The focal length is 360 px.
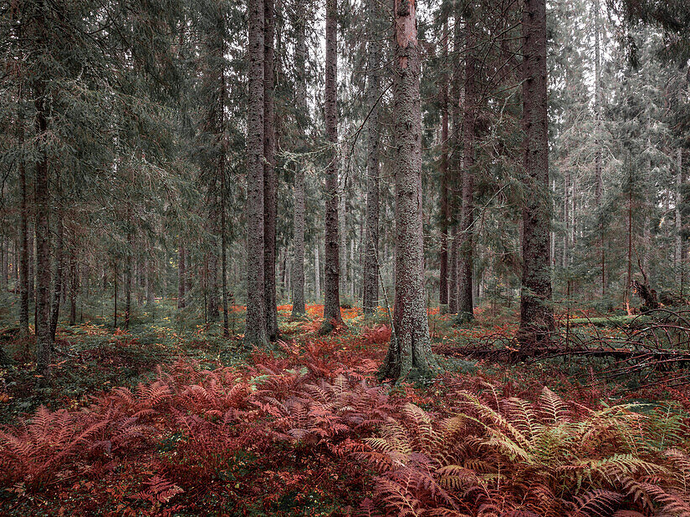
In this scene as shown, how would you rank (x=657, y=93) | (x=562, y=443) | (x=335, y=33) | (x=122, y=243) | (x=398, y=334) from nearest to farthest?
(x=562, y=443), (x=398, y=334), (x=122, y=243), (x=335, y=33), (x=657, y=93)

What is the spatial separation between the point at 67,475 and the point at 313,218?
62.6 ft

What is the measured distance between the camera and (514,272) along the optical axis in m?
12.7

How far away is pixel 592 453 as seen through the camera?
289 cm

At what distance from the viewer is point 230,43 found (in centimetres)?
1195

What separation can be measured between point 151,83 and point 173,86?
1.59ft

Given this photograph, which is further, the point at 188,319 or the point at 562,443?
the point at 188,319

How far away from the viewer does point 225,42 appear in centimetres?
1139

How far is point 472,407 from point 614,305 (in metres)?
12.0

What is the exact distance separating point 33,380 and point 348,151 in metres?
7.03

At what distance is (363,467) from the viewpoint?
11.0 feet

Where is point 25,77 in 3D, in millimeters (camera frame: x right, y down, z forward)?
(-4890, -2779, 5494)

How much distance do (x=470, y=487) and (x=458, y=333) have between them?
761cm

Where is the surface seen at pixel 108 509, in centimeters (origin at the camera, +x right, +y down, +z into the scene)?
(-197, 210, 299)

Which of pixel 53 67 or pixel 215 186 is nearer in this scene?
pixel 53 67

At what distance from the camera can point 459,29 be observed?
1131 centimetres

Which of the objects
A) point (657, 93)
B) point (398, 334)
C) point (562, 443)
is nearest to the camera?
point (562, 443)

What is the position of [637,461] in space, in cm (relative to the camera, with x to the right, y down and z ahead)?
(192, 133, 233)

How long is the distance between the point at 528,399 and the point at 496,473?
1933 mm

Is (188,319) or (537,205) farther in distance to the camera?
(188,319)

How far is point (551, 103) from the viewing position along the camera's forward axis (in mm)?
15239

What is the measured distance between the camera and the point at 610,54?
78.9 ft

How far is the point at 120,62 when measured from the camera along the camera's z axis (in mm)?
7387
